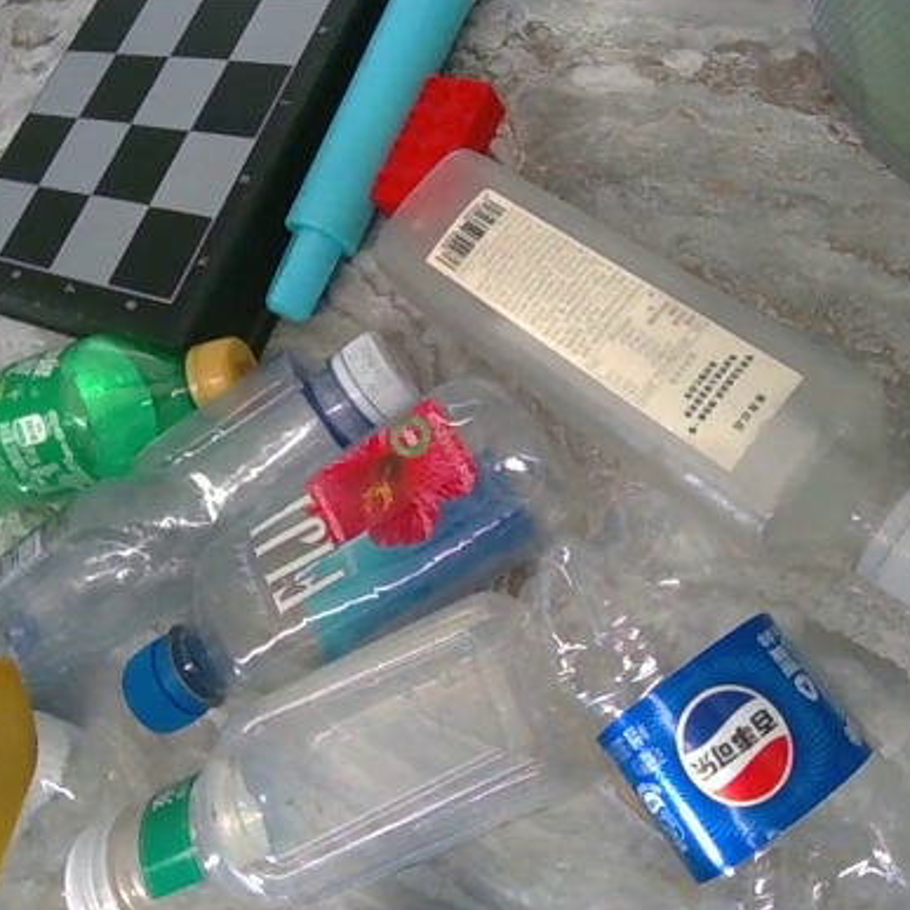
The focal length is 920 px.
Input: To get the long white-label bottle located at column 661, row 339 out of the picture by the longest sideways route, do I slide it right or left?
Output: left
Input: In the camera's view, would moving the gripper a little to the right bring it sideways nearer to the long white-label bottle located at column 661, row 339?
Output: yes
